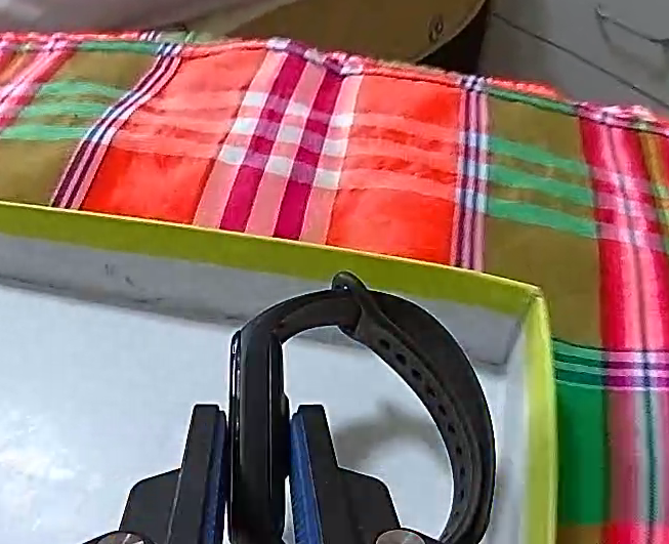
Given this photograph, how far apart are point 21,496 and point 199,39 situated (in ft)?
0.709

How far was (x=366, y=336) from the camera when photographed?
0.144 metres

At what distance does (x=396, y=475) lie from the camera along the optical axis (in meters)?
0.155

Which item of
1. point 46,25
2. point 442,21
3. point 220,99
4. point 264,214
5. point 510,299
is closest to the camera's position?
point 510,299

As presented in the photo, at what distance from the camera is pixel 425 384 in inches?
5.61

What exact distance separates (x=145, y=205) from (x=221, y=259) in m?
0.049

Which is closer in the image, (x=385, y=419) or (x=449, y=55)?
(x=385, y=419)

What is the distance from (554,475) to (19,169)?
197mm

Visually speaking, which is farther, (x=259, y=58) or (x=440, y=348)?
(x=259, y=58)

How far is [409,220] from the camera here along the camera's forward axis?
0.667 ft

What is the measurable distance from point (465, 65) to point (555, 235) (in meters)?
0.702

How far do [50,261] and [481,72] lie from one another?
0.770 meters

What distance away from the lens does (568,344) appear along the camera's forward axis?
0.184 metres

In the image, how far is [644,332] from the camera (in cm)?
18.7

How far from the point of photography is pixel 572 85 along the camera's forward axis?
0.748 metres

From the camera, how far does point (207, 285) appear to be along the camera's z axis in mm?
173

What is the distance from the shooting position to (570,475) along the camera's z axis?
160 mm

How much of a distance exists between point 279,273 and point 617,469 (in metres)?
0.110

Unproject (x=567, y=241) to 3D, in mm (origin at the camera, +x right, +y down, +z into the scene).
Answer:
(80, -10, 207)

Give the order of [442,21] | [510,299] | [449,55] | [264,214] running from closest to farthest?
[510,299]
[264,214]
[442,21]
[449,55]

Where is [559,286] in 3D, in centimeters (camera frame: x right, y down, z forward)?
(7.3, 0.5, 19.6)

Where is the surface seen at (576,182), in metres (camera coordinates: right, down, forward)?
(0.092, -0.033, 0.226)
